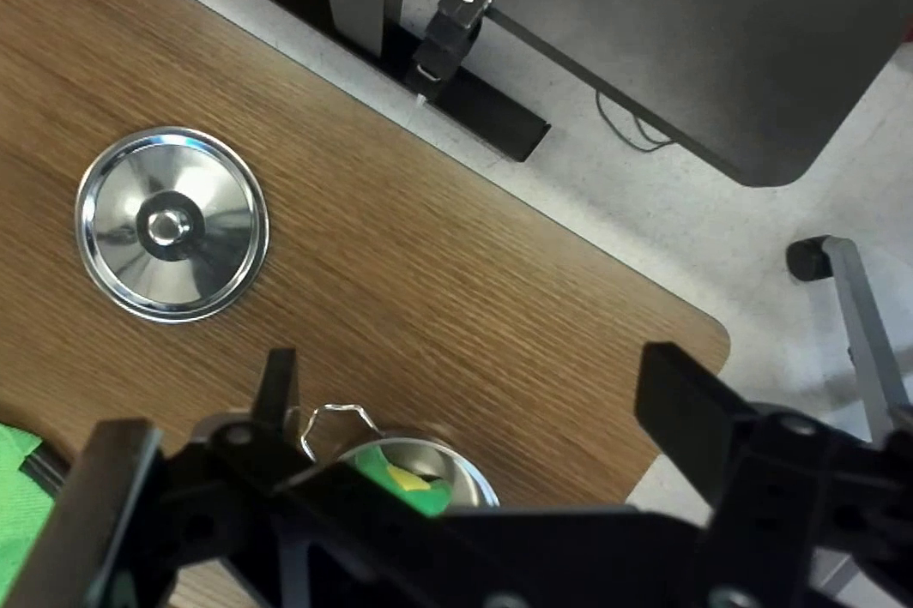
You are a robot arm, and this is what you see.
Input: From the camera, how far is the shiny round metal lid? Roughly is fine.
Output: 31 cm.
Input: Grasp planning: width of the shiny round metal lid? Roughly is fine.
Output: 10 cm.
